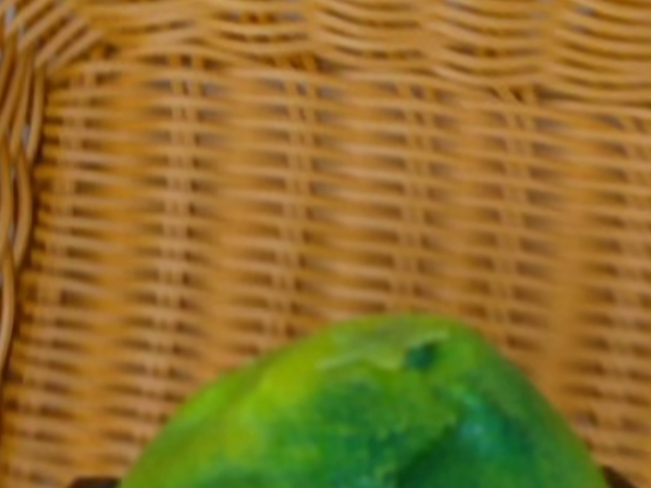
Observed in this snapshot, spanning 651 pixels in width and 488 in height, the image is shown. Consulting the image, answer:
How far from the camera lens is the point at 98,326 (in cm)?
20.1

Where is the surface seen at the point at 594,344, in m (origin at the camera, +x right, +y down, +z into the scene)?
(0.057, 0.021, 0.193)

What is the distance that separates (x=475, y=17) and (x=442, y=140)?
28 mm

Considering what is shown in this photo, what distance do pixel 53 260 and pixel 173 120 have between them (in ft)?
0.136

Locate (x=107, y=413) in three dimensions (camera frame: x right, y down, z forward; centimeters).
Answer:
(-4.8, 3.8, 19.9)

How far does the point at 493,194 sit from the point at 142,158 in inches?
3.07

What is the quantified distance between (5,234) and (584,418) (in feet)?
0.425

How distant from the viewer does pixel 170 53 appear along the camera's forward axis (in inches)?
7.88

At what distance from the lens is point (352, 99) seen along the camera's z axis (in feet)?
0.652

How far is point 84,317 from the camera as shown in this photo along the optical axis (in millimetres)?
202

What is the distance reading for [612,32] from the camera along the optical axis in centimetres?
18.0

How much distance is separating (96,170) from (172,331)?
0.131 feet

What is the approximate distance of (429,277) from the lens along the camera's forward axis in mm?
196

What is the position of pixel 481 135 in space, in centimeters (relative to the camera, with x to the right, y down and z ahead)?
(3.4, -2.3, 19.7)

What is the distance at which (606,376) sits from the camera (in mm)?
192

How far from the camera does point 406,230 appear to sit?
7.74 inches

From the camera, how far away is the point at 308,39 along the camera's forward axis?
0.636 ft

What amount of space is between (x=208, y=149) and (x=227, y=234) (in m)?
0.019
